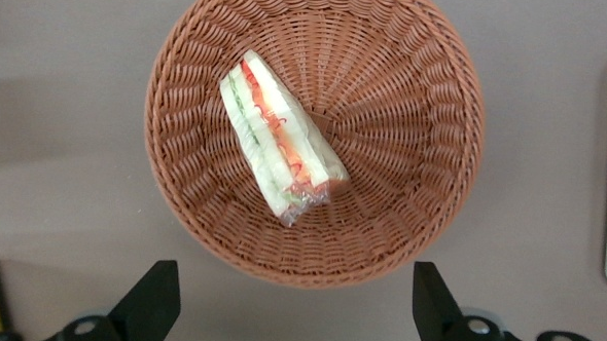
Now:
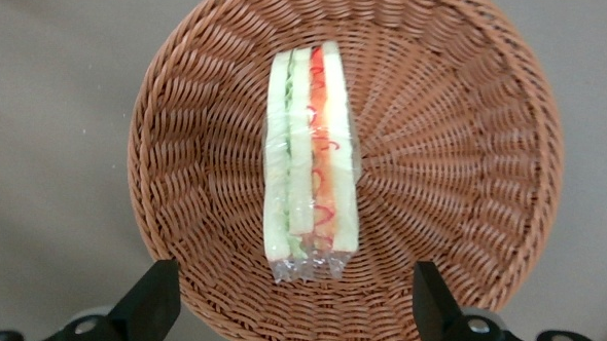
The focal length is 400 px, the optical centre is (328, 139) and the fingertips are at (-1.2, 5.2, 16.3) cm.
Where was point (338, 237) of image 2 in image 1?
[313, 176]
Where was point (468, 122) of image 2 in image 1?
[406, 67]
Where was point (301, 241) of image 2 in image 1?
[291, 193]
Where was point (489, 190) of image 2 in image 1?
[436, 116]
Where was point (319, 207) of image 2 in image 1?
[292, 165]
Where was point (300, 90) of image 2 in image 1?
[246, 97]
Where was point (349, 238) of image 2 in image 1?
[320, 173]
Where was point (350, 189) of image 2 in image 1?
[304, 142]
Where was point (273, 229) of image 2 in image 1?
[270, 196]
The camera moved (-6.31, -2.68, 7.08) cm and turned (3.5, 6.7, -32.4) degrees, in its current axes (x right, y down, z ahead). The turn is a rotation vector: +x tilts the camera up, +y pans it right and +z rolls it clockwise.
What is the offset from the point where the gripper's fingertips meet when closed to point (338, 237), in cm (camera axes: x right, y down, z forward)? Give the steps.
Same point in image 1: (313, 176)
Lens distortion: small
With the camera's turn undone = (313, 176) rotated by (-3.5, -6.7, 32.4) degrees = (243, 173)
Disparity in x = 243 - 338 = -95 px
Pixels from centre = 243 - 328 = -85 px
Depth = (focal length * move right - pixels from centre * move ahead) / disparity = (400 * (-6.31) - (-85) * 7.08) / (-95) = (-2524 - (-601.8)) / (-95) = -1922.2 / (-95) = 20.2 cm
Right of the camera = (x - centre x) * depth / focal length = (338 - 328) * 20.2 / 400 = 0.5 cm
Down from the camera = (y - centre y) * depth / focal length = (237 - 139) * 20.2 / 400 = 4.9 cm
From the fingertips = (right, down, depth) - fingertips = (0.5, 4.9, 20.2) - (-1.2, 5.2, 16.3) = (1.7, -0.3, 3.9) cm
Would the fingertips close on that exact spot? no
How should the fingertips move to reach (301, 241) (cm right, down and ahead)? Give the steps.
Same point in image 1: (291, 193)
Lens distortion: small
With the camera's turn undone = (291, 193) rotated by (-3.5, -6.7, 32.4) degrees = (214, 176)
Disparity in x = 214 - 301 = -87 px
Pixels from centre = 214 - 328 = -114 px
Depth = (focal length * move right - pixels from centre * move ahead) / disparity = (400 * (-6.31) - (-114) * 7.08) / (-87) = (-2524 - (-807.12)) / (-87) = -1716.88 / (-87) = 19.7 cm
Right of the camera = (x - centre x) * depth / focal length = (301 - 328) * 19.7 / 400 = -1.3 cm
Down from the camera = (y - centre y) * depth / focal length = (241 - 139) * 19.7 / 400 = 5.0 cm
From the fingertips = (right, down, depth) - fingertips = (-1.3, 5.0, 19.7) - (-1.2, 5.2, 16.3) = (-0.1, -0.2, 3.4) cm
Would the fingertips close on that exact spot? no
